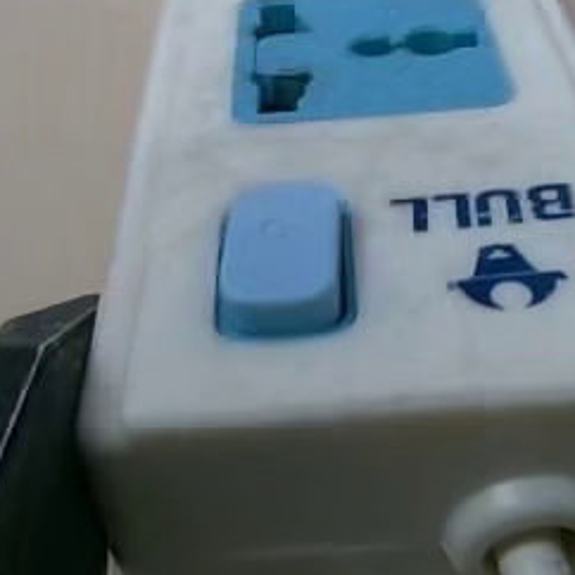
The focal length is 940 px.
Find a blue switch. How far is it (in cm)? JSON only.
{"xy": [279, 264], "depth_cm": 8.2}
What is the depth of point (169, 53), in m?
0.12
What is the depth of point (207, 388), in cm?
7.5
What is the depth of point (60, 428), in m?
0.07
